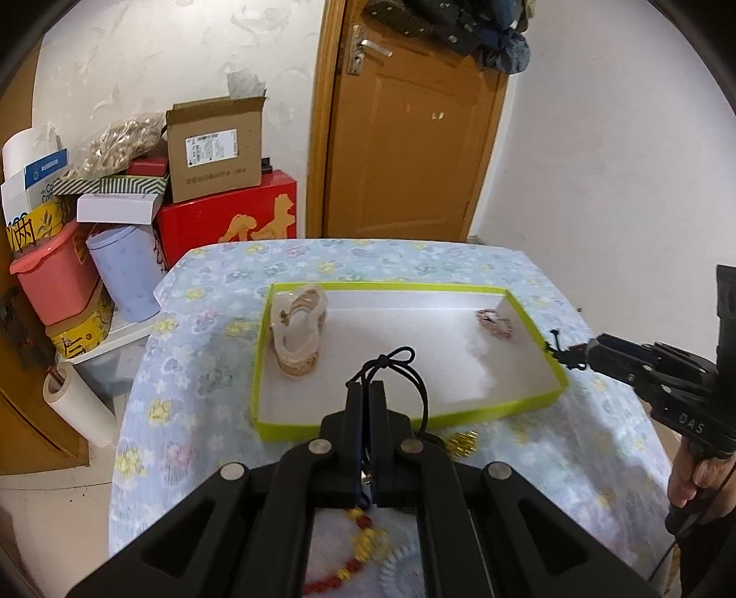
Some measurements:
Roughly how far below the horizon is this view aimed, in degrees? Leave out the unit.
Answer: 39
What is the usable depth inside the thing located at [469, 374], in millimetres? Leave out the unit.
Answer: 29
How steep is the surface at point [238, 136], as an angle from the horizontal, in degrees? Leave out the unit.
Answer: 90
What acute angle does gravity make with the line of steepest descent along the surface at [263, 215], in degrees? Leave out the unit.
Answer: 1
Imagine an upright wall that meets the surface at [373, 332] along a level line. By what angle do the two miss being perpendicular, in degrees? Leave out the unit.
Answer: 0
